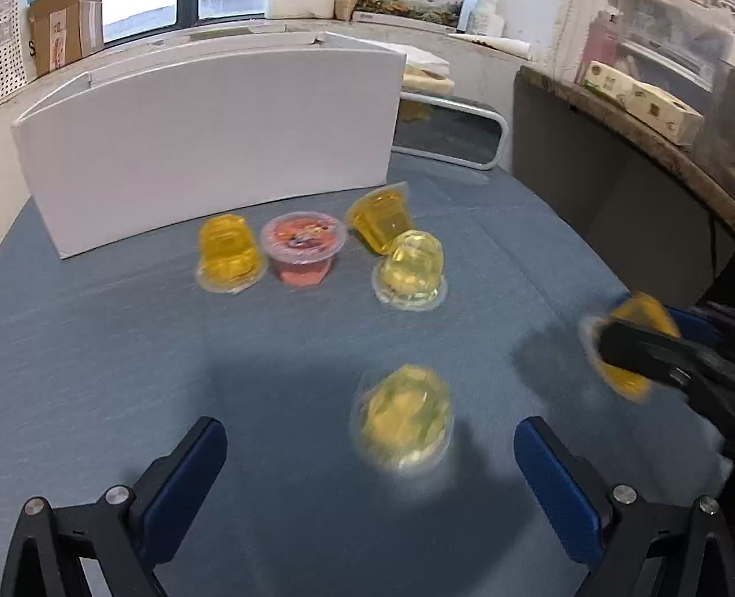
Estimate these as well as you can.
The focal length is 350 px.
### dist the white box at column 209, row 152 to the spot at column 510, row 102 in inches? Digits only.
26.3

### More than 3 in between the camera and the spot at column 132, row 102?
yep

### So how far away from us is the spot at column 559, row 120 in this picture in inches? Digits only.
27.3

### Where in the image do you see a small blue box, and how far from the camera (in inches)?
no small blue box in this image

